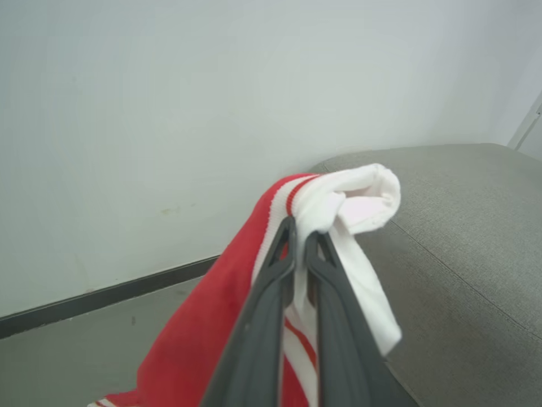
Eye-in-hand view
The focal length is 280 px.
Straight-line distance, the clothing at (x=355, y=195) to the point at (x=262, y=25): 16.5 in.
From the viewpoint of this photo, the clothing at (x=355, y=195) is 4.6 in away.
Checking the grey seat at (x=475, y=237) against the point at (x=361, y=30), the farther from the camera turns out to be the point at (x=361, y=30).
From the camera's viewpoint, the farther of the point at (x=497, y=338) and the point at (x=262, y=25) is the point at (x=262, y=25).
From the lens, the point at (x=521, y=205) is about 20.9 in away.
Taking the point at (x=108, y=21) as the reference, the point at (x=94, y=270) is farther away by 7.6 in.
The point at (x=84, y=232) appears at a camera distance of 19.1 in.
